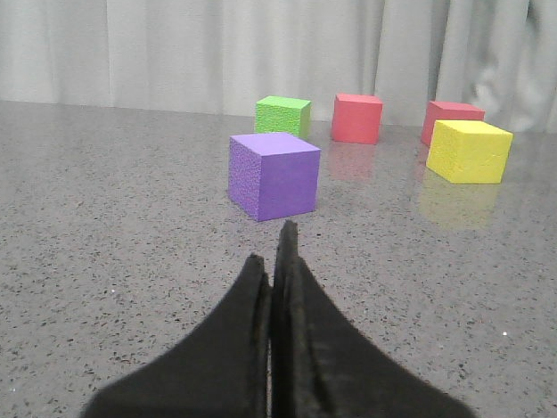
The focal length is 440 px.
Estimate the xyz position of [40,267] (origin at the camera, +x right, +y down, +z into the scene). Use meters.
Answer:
(-0.153, 0.038, 0.287)

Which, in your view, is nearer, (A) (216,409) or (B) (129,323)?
(A) (216,409)

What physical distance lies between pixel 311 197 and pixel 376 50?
43.7cm

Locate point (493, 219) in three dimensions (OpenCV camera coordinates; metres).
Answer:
(0.199, 0.010, 0.409)

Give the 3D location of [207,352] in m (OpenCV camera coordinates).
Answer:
(-0.011, 0.022, 0.069)

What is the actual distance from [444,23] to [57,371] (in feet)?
2.395

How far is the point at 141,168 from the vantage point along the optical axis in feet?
1.541

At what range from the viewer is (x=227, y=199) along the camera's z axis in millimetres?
409

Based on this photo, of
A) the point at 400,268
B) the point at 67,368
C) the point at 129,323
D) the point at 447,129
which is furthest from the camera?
the point at 447,129

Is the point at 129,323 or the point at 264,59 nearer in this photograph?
the point at 129,323

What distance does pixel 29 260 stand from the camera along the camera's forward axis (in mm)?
293

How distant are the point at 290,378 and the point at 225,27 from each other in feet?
2.285

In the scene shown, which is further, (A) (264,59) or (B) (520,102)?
(B) (520,102)

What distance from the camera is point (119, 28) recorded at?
67.8 cm

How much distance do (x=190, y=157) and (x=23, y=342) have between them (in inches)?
12.55

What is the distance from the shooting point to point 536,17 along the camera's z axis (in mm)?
715

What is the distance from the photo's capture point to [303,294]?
9.2 centimetres

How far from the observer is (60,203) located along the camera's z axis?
0.376m

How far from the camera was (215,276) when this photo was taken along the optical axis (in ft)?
0.956

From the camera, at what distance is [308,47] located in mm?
703

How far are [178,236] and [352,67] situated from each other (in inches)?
19.86

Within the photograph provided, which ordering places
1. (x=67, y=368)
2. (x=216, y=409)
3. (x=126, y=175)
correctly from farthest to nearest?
1. (x=126, y=175)
2. (x=67, y=368)
3. (x=216, y=409)

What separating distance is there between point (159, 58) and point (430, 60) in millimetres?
447
